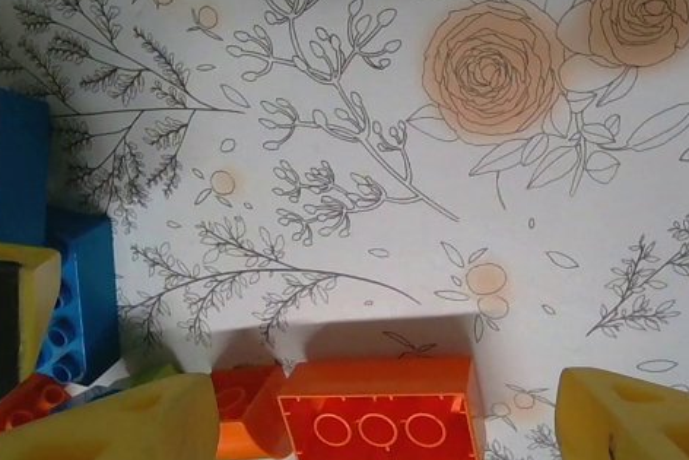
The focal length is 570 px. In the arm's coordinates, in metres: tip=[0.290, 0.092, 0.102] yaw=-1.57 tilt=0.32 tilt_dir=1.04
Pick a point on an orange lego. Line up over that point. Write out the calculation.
Orange lego: at (375, 421)
Spot straight below the gripper: (462, 215)
Gap right in the picture ≈ -0.023 m
Gap up in the picture ≈ -0.066 m
Picture right, in the arm's axes = (cos(yaw), sin(yaw)) = (cos(-1.57), sin(-1.57)) = (0.001, -1.000)
Picture up, in the arm's axes = (-sin(yaw), cos(yaw)) = (1.000, 0.001)
Move = gap right × picture right + gap up × picture up = -0.023 × (0.001, -1.000) + (-0.066) × (1.000, 0.001) = (-0.066, 0.023) m
Goal = tip + move = (0.290, 0.092) + (-0.066, 0.023) = (0.224, 0.115) m
Distance to move = √((-0.066)² + 0.023²) = 0.070 m
Already lined up (within 0.02 m)? 0.070 ≥ 0.02, so no
